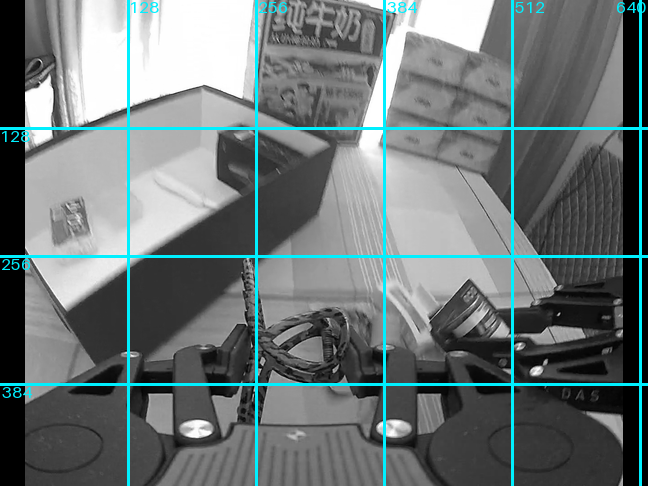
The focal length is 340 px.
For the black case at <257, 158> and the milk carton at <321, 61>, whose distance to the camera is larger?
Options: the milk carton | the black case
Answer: the milk carton
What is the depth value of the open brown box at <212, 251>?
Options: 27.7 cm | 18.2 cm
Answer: 27.7 cm
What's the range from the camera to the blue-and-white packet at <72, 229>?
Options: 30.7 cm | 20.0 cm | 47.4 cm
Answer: 30.7 cm
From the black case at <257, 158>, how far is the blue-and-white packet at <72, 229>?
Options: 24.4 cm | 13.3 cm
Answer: 24.4 cm
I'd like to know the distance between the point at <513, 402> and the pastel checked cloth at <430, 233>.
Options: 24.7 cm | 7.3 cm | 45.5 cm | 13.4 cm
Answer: 45.5 cm
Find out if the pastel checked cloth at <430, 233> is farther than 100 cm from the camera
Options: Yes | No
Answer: No
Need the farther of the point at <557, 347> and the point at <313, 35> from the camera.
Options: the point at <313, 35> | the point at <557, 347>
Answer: the point at <313, 35>
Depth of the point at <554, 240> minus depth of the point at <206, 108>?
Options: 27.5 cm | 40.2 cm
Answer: 40.2 cm
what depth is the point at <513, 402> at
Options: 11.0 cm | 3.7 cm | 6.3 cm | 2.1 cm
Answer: 6.3 cm
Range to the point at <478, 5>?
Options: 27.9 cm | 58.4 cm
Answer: 58.4 cm
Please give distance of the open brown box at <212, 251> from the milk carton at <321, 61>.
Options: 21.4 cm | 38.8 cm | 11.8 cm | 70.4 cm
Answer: 38.8 cm
